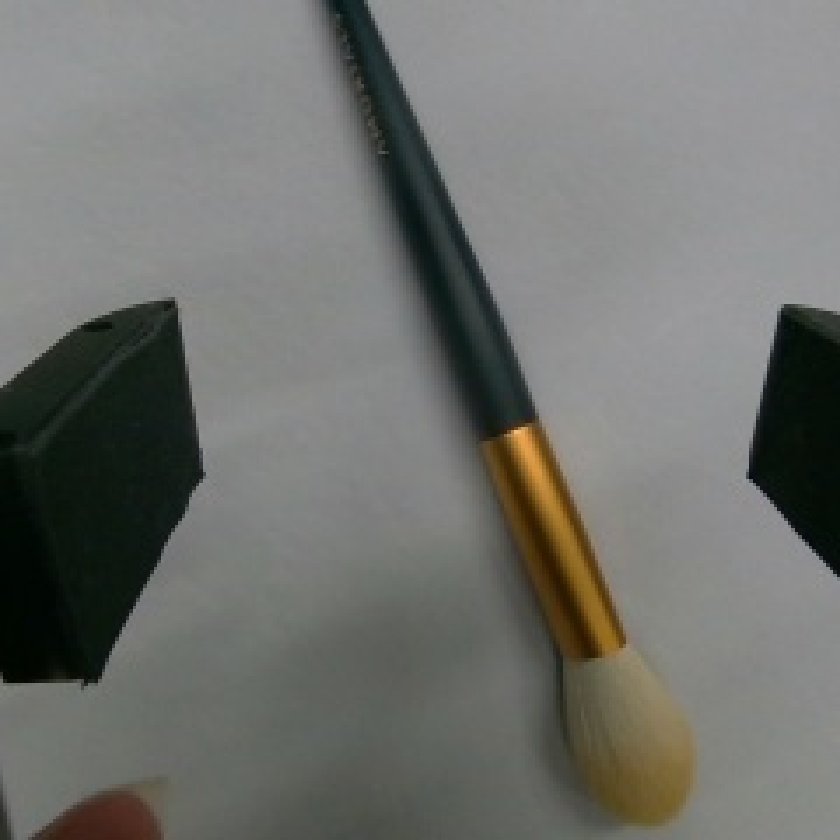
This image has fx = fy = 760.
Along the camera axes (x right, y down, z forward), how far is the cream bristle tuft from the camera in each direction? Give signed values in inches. (1.5, 2.3, 5.8)
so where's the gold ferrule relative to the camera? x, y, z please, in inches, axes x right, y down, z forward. (0.7, 0.6, 5.8)
